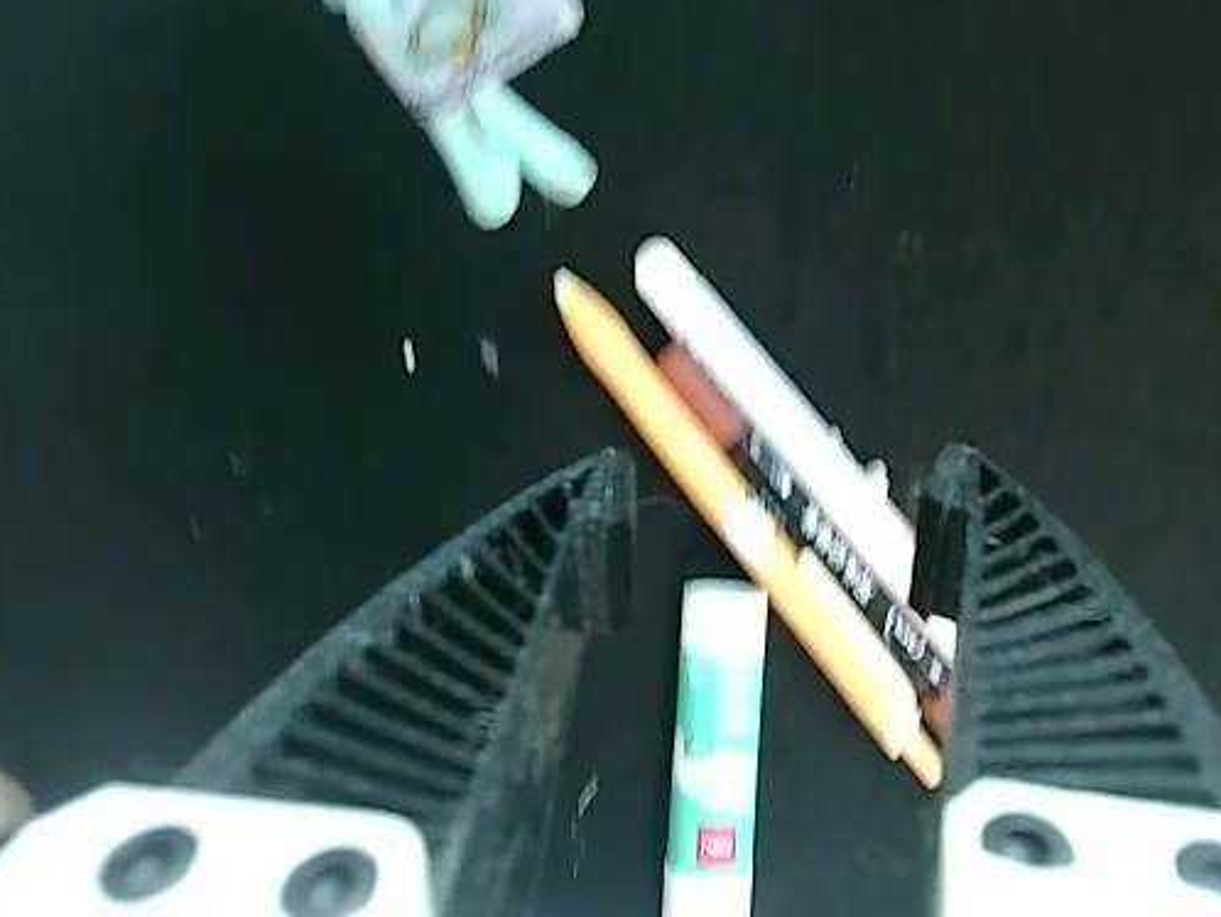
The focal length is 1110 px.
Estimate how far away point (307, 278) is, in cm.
29.9
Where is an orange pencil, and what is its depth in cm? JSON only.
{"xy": [714, 489], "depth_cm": 28.1}
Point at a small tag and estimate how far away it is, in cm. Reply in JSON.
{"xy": [484, 20], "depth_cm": 30.9}
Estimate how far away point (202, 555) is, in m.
0.288
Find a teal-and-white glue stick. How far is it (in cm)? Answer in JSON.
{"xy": [719, 734], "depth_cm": 26.8}
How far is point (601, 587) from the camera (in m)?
0.131
